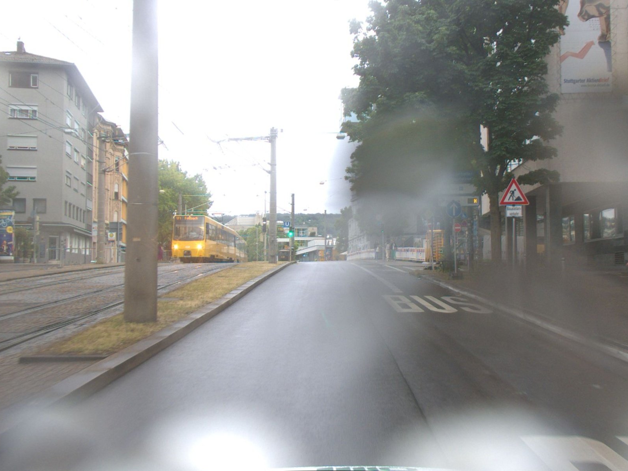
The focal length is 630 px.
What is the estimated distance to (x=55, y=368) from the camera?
6.79 m

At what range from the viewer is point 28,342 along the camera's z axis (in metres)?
8.72

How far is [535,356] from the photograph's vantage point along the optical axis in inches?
313

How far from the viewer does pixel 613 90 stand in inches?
875

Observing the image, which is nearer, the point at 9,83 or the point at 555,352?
the point at 555,352

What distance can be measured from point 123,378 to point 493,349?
15.5ft

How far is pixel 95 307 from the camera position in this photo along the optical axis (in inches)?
508

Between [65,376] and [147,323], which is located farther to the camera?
[147,323]

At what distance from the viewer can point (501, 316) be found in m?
11.9

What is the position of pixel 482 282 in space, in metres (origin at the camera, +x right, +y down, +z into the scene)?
(4.89, 1.31, 18.23)

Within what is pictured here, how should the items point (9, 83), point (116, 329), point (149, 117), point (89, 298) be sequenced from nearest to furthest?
point (116, 329) → point (149, 117) → point (89, 298) → point (9, 83)

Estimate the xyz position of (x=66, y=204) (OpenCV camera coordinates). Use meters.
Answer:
(-23.05, -2.78, 59.84)

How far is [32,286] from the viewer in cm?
1815

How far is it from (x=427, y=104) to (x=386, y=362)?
11.5 metres

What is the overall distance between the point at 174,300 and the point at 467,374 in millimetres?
17149

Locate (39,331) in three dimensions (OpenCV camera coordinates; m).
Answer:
(-4.21, 1.41, 9.89)

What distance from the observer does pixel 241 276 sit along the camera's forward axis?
20173 mm

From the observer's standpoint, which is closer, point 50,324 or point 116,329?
point 116,329

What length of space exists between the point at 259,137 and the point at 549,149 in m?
20.4

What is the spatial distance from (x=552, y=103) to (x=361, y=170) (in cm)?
5095

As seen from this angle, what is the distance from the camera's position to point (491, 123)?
21.3m

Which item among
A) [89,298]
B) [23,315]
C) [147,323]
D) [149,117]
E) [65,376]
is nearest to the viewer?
[65,376]

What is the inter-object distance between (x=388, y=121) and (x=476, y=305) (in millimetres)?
7612
